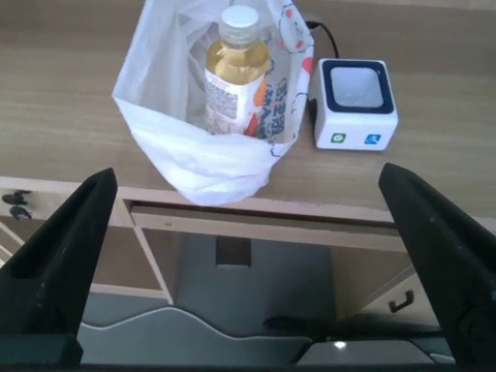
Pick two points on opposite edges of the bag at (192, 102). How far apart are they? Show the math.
Real size ≈ 21.8 cm
Endpoints: (116, 102), (305, 102)
Apparent size = 305 − 116 = 189 px
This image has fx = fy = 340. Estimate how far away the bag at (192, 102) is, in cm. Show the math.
Distance = focal length × real size / apparent size = 340 × 21.8 / 189 = 39.2 cm
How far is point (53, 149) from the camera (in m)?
0.460
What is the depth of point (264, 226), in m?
0.508
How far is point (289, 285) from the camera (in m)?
1.089
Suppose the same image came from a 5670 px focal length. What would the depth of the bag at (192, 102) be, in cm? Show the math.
Distance = focal length × real size / apparent size = 5670 × 21.8 / 189 = 654.0 cm
